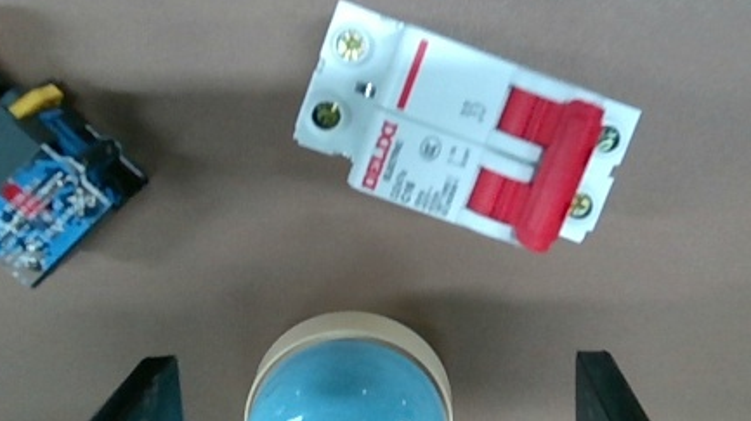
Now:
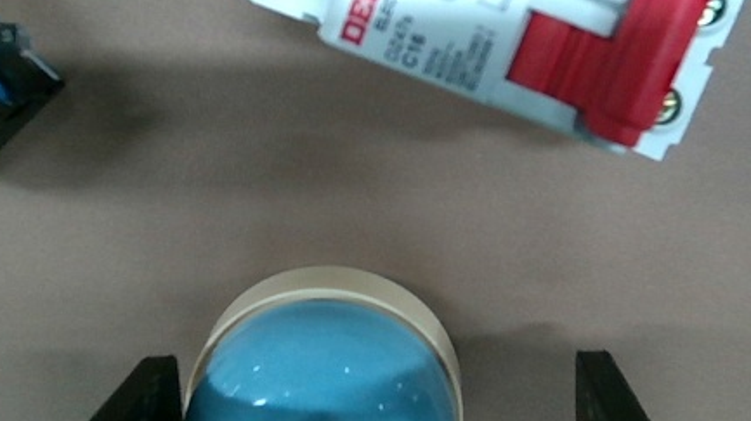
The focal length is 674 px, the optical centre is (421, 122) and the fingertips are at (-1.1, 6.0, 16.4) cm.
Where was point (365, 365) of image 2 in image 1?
[378, 387]
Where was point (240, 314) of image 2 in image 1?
[283, 350]
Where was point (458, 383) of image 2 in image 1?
[448, 394]
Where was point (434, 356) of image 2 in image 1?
[429, 378]
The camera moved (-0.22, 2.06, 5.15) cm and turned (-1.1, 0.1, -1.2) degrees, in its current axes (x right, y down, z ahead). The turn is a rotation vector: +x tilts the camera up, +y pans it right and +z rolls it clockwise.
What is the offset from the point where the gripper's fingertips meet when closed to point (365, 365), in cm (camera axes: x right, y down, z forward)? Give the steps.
Match in image 1: (378, 387)
Lens distortion: small
Corrected for the turn = (378, 387) rotated by (1.1, -0.1, 1.2) degrees = (372, 371)
Disparity in x = 372 - 365 = 7 px, too small to triangulate
Estimated depth ≈ 13.3 cm
Right of the camera = (x - centre x) × depth / focal length = (365 - 421) × 13.3 / 674 = -1.1 cm
Down from the camera = (y - centre y) × depth / focal length = (365 - 122) × 13.3 / 674 = 4.8 cm
From the fingertips = (right, down, depth) - fingertips = (-1.1, 4.8, 13.3) - (-1.1, 6.0, 16.4) = (0.0, -1.2, -3.1) cm
Would closing now pinch that exact spot? maybe
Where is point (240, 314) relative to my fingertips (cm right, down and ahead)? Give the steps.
Match in image 1: (283, 350)
Lens distortion: small
Corrected for the turn = (283, 350) rotated by (1.1, -0.1, 1.2) degrees = (278, 333)
Disparity in x = 278 - 240 = 38 px
Pixels from centre = 278 - 421 = -143 px
Depth = (focal length × move right - pixels from centre × move ahead) / disparity = (674 × (-0.22) - (-143) × 5.15) / 38 = (-148.28 - (-736.45)) / 38 = 588.17 / 38 = 15.5 cm
Right of the camera = (x - centre x) × depth / focal length = (240 - 421) × 15.5 / 674 = -4.2 cm
Down from the camera = (y - centre y) × depth / focal length = (314 - 122) × 15.5 / 674 = 4.4 cm
From the fingertips = (right, down, depth) - fingertips = (-4.2, 4.4, 15.5) - (-1.1, 6.0, 16.4) = (-3.1, -1.6, -0.9) cm
Would closing now pinch that exact spot? maybe
